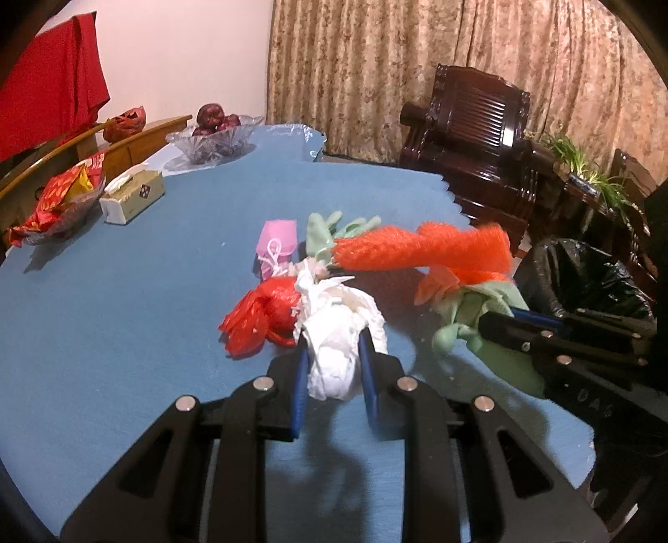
Going straight from the pink packet near [277, 246] to the dark wooden armchair near [472, 138] covers 1786 millimetres.
The red plastic bag near [263, 313] is at a depth of 191 millimetres.
The red plastic bag near [263, 313] lies at a distance from the spot at pixel [495, 454] of about 177 millimetres.
The crumpled white wad near [338, 334] is at a depth of 106 millimetres.
The camera's distance to the dark wooden armchair near [472, 138] comes out to 1413 millimetres.
The straight-line distance between the tissue box near [132, 196] and the crumpled white wad near [338, 334] is 455 millimetres.
